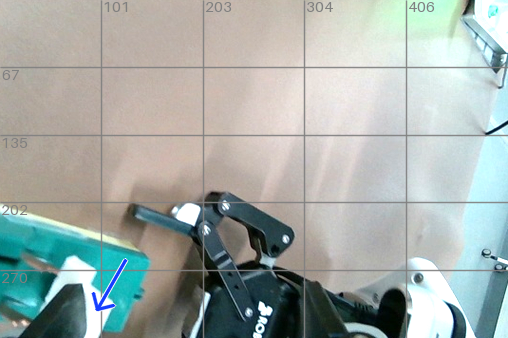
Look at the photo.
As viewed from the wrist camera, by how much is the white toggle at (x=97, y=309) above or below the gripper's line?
Down: 0.5 cm
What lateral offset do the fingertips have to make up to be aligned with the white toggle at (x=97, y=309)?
Left: 4.0 cm
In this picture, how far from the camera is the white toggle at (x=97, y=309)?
15.5 cm
